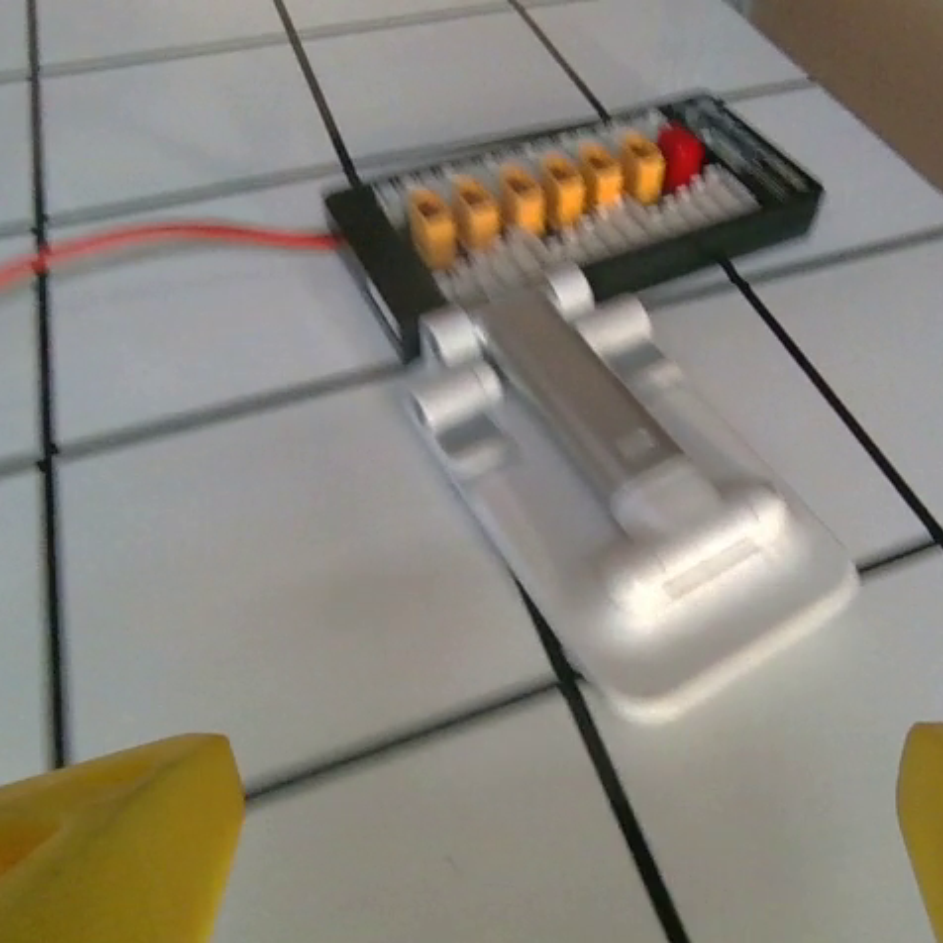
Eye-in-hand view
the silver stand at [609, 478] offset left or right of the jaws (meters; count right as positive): 0.011
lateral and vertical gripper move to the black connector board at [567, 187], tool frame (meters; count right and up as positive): [0.004, 0.048]
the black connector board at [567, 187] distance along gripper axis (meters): 0.177
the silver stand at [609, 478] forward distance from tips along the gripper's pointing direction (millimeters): 86
